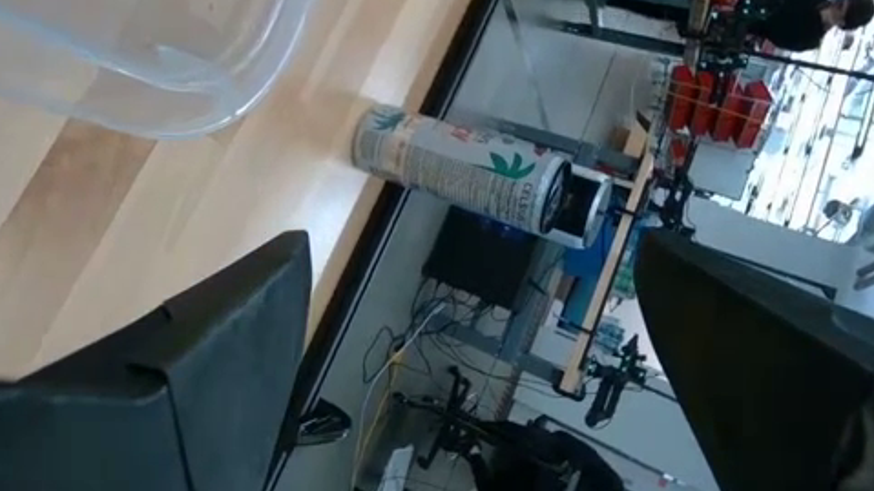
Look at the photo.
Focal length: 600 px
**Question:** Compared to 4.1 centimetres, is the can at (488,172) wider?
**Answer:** Yep.

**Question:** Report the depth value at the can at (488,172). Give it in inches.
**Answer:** About 16.1 inches.

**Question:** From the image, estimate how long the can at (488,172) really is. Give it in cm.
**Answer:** About 16.0 centimetres.

